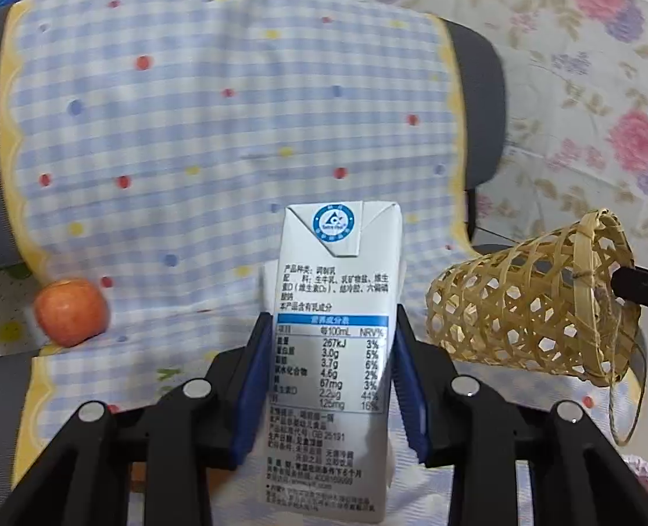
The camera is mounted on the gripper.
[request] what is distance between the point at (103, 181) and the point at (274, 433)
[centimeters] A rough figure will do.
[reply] Straight-line distance, the point at (103, 181) to the point at (274, 433): 30 cm.
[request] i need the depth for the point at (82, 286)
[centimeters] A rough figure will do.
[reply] In this image, the depth of the point at (82, 286) is roughly 31 cm.
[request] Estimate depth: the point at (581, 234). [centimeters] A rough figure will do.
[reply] The distance from the camera to the point at (581, 234) is 14 cm.
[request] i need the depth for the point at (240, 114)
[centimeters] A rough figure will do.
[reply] The distance from the camera to the point at (240, 114) comes out to 35 cm.
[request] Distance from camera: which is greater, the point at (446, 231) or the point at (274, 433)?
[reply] Of the pair the point at (446, 231) and the point at (274, 433), the one farther out is the point at (446, 231).
